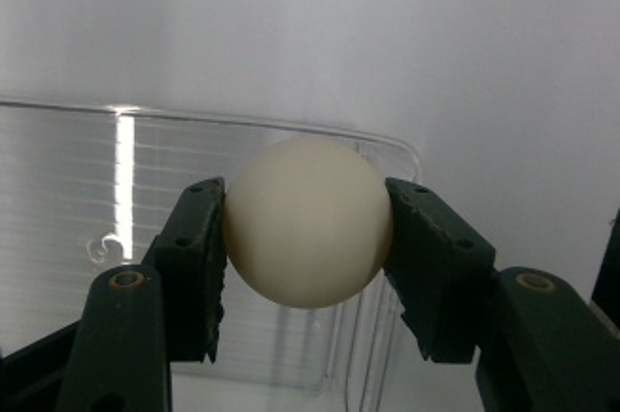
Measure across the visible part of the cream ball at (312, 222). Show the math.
Actual size ≈ 3.3 cm
Opposite edges: (225, 222), (390, 222)
Size in pixels = 390 - 225 = 165 px
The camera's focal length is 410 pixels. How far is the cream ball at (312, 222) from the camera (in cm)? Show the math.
Distance = focal length × actual size / size in pixels = 410 × 3.3 / 165 = 8.2 cm
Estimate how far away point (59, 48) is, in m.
0.198
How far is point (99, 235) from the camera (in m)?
0.221
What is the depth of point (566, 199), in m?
0.205
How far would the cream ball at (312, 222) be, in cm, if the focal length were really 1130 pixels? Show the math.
Distance = focal length × actual size / size in pixels = 1130 × 3.3 / 165 = 22.6 cm
